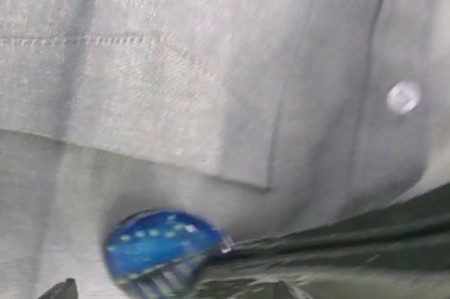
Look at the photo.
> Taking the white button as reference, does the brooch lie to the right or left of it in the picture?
left
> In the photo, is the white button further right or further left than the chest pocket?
right
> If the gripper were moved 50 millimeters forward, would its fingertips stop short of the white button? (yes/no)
yes
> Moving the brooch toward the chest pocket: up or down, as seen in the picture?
up
